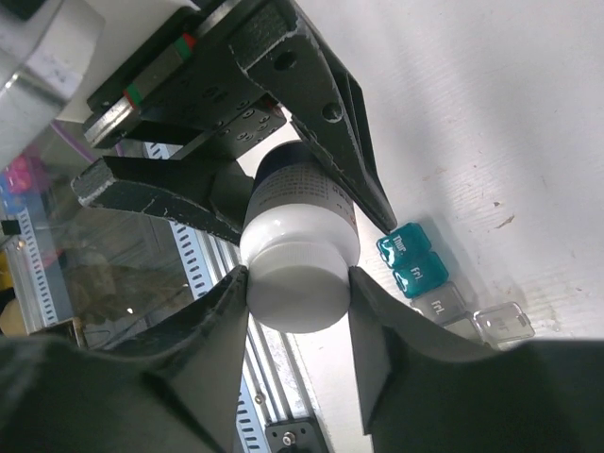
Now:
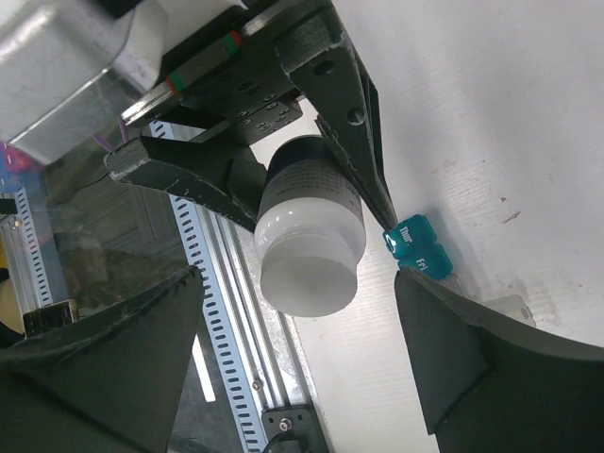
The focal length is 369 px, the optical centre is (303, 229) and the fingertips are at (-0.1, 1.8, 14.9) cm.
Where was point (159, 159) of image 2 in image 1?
[126, 179]
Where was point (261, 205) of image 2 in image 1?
[246, 217]
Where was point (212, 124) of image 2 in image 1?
[190, 139]
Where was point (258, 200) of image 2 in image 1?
[244, 214]
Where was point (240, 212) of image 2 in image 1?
[226, 228]
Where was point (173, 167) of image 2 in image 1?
[144, 186]
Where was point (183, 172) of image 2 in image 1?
[157, 190]
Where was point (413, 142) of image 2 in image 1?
[404, 149]
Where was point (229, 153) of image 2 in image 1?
[212, 168]
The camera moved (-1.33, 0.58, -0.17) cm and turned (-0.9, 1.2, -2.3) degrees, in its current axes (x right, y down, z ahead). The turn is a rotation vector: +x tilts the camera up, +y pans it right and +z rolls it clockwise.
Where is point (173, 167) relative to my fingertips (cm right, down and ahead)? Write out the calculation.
Match in image 1: (144, 186)
Lens distortion: small
With the camera's turn undone = (144, 186) rotated by (0.9, -1.2, 2.3) degrees = (136, 173)
Shift in x = 136 − 173 = -37 px
Pixels from centre = 136 − 303 = -167 px
Depth = (focal length × move right − pixels from centre × move ahead) / shift = (369 × (-1.33) − (-167) × (-0.17)) / (-37) = (-490.77 − 28.39) / (-37) = -519.16 / (-37) = 14.0 cm
Right of the camera = (x − centre x) × depth / focal length = (173 − 303) × 14.0 / 369 = -4.9 cm
Down from the camera = (y − centre y) × depth / focal length = (167 − 229) × 14.0 / 369 = -2.4 cm
Offset = (right, down, depth) − fingertips = (-4.9, -2.4, 14.0) − (-0.1, 1.8, 14.9) = (-4.8, -4.2, -0.9) cm
Is that point where the fingertips would close? no
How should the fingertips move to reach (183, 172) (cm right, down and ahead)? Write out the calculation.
Match in image 1: (157, 190)
Lens distortion: small
With the camera's turn undone = (157, 190) rotated by (0.9, -1.2, 2.3) degrees = (150, 178)
Shift in x = 150 − 183 = -33 px
Pixels from centre = 150 − 303 = -153 px
Depth = (focal length × move right − pixels from centre × move ahead) / shift = (369 × (-1.33) − (-153) × (-0.17)) / (-33) = (-490.77 − 26.01) / (-33) = -516.78 / (-33) = 15.7 cm
Right of the camera = (x − centre x) × depth / focal length = (183 − 303) × 15.7 / 369 = -5.1 cm
Down from the camera = (y − centre y) × depth / focal length = (172 − 229) × 15.7 / 369 = -2.4 cm
Offset = (right, down, depth) − fingertips = (-5.1, -2.4, 15.7) − (-0.1, 1.8, 14.9) = (-5.0, -4.2, 0.8) cm
Is that point where the fingertips would close? no
